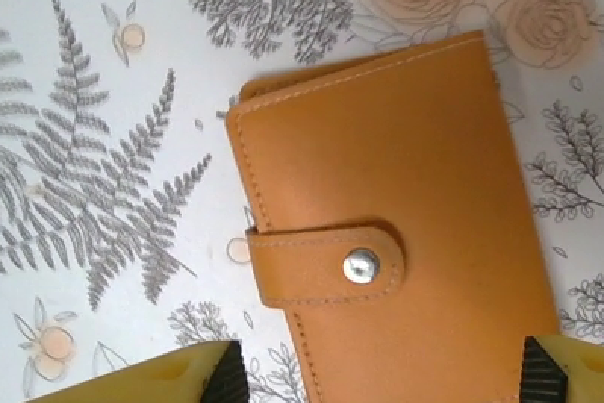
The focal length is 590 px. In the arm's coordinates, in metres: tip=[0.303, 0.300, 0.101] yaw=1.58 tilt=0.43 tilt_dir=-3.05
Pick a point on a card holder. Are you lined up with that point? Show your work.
Card holder: pixel (382, 232)
Spot straight below the gripper: (392, 268)
Gap right in the image ≈ -0.002 m
Gap up in the image ≈ 0.010 m
Image right, in the arm's axes = (cos(yaw), sin(yaw)) = (cos(1.58), sin(1.58)) = (-0.009, 1.000)
Image up, in the arm's axes = (-sin(yaw), cos(yaw)) = (-1.000, -0.009)
Move = gap right × image right + gap up × image up = -0.002 × (-0.009, 1.000) + 0.010 × (-1.000, -0.009) = (-0.010, -0.002) m
Goal = tip + move = (0.303, 0.300) + (-0.010, -0.002) = (0.293, 0.298) m
Length of the move = √((-0.010)² + (-0.002)²) = 0.010 m
Lined up (within 0.02 m)? 0.010 < 0.02, so yes
